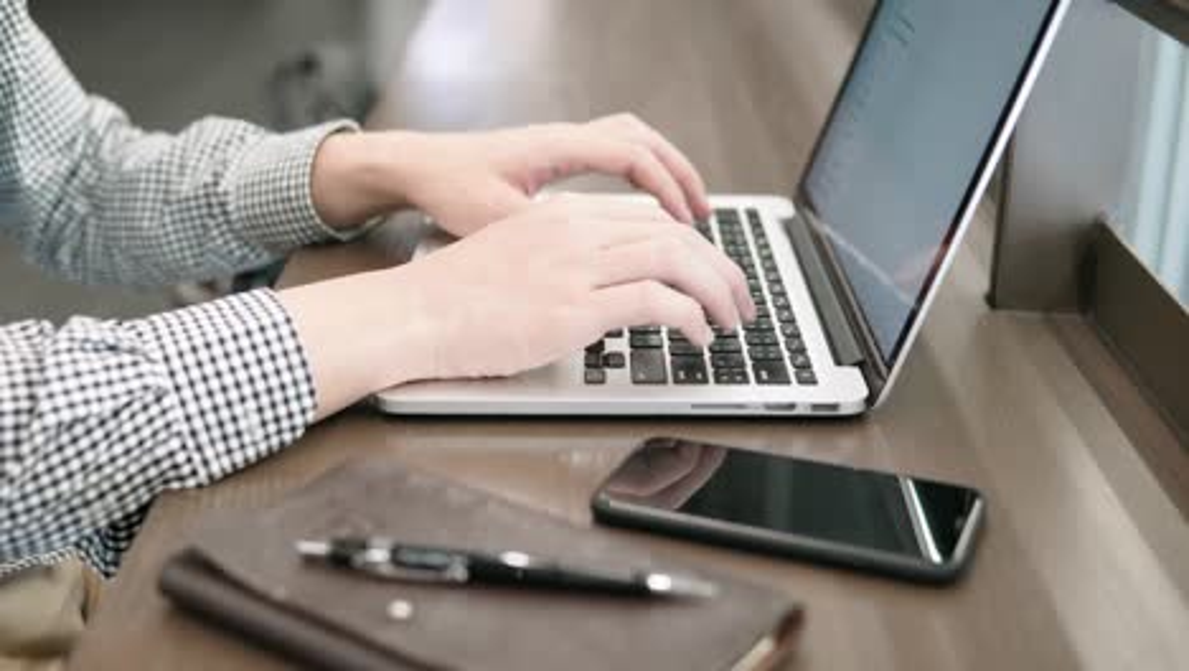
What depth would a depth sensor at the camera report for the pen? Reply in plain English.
The pen sits about 73.4 cm away.
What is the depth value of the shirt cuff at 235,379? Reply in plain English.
Roughly 83.7 cm from the viewpoint.
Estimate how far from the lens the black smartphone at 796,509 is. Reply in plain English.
79.8 cm, roughly.
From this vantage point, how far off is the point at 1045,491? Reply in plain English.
It's 83.6 cm away.
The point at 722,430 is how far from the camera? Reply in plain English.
Approximately 86.8 cm.
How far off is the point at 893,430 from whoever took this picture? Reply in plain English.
The point at 893,430 sits about 87.7 cm away.
